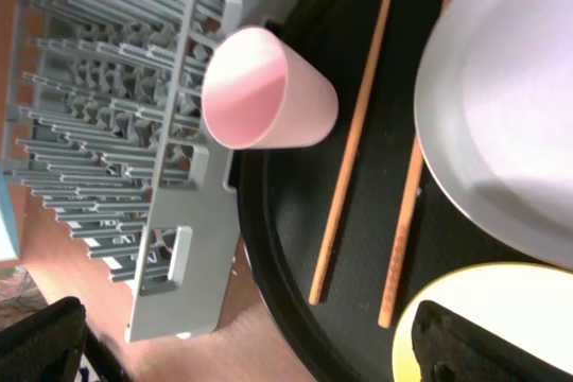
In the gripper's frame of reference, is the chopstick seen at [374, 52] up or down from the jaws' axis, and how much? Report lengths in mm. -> up: 59 millimetres
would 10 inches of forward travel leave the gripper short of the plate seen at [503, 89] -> no
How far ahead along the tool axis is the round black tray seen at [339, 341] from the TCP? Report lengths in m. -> 0.123 metres
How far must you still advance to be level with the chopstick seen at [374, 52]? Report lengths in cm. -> 19.4 centimetres
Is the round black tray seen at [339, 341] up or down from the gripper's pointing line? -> down
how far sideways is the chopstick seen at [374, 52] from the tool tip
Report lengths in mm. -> right: 90 millimetres
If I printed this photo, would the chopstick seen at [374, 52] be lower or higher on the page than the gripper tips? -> higher
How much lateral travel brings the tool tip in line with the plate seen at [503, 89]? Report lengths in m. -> right: 0.147 metres
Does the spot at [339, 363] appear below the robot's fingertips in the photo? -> yes
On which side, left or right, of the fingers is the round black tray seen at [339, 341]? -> right
